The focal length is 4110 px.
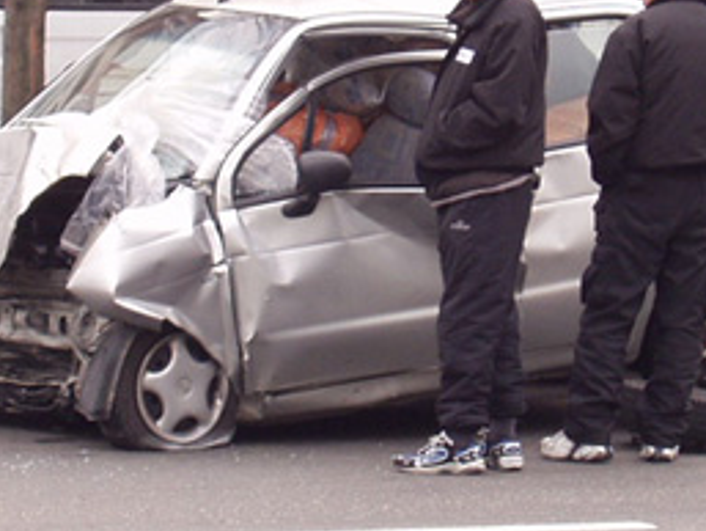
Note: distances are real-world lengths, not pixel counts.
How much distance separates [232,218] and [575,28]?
2328 mm

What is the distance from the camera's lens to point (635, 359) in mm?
16461

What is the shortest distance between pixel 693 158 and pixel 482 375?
109 cm

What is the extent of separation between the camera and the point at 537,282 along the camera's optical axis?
51.9 ft

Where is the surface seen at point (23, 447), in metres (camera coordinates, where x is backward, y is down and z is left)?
(-15.14, 0.66, 1.21)

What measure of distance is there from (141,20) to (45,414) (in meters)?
1.84

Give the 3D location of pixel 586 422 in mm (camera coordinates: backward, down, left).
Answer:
(-15046, 573, -854)

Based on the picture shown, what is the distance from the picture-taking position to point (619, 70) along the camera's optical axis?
14602 mm

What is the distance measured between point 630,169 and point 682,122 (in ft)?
0.93

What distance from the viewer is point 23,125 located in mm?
16226

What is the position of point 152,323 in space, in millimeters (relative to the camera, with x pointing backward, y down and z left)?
(-14394, 201, 700)

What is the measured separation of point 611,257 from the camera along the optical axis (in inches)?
582

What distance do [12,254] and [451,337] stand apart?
1.79 meters

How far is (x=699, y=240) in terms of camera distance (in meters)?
14.9

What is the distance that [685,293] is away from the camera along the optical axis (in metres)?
14.9

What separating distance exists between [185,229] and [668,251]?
1.78 meters

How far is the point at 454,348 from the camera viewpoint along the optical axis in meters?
14.5

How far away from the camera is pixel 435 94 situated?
14649 mm
